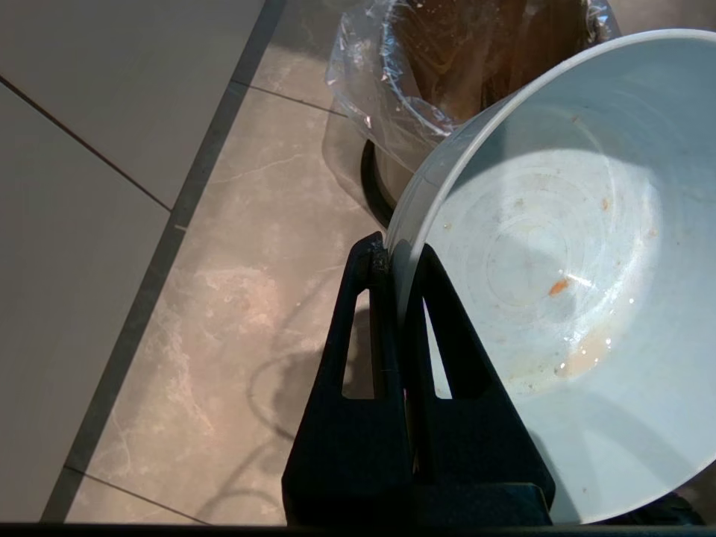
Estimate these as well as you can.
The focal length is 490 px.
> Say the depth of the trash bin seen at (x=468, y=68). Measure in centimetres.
55.9 centimetres
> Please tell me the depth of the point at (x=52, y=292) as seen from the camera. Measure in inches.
17.2 inches
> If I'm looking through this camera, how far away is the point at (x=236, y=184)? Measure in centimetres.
73.4 centimetres
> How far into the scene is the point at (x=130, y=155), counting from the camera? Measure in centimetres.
48.4 centimetres
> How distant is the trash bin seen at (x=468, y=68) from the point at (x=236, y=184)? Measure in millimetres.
371 millimetres
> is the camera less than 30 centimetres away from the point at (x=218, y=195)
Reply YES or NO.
NO
